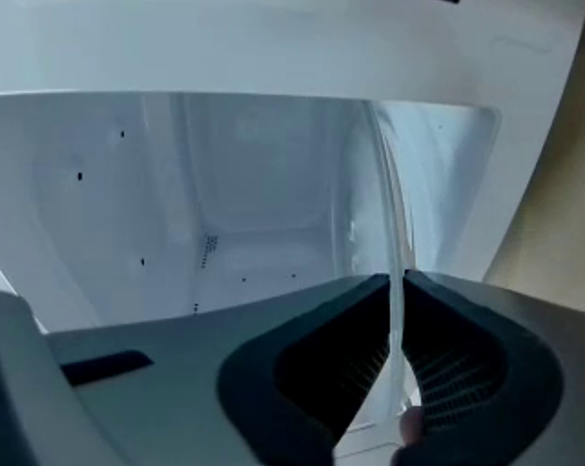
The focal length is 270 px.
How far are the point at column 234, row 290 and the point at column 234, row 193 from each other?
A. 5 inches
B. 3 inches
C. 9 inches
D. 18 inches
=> A
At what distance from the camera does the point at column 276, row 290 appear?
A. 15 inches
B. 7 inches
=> A
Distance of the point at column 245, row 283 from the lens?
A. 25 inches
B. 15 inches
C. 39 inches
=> B
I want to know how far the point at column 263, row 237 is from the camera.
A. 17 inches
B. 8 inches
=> A
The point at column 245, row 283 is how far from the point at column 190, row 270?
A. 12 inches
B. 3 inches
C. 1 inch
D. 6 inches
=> B
